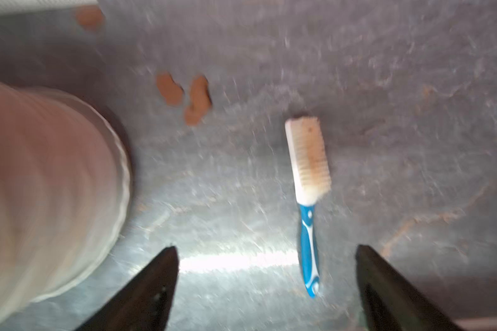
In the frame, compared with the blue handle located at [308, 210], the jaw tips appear lower.
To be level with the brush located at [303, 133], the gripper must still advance 6.1 in.
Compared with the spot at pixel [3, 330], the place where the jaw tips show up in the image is higher.
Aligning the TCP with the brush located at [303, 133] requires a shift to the right.
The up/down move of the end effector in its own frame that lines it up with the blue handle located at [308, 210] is 3.6 in down.
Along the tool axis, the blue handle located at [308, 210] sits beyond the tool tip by 5.0 in.
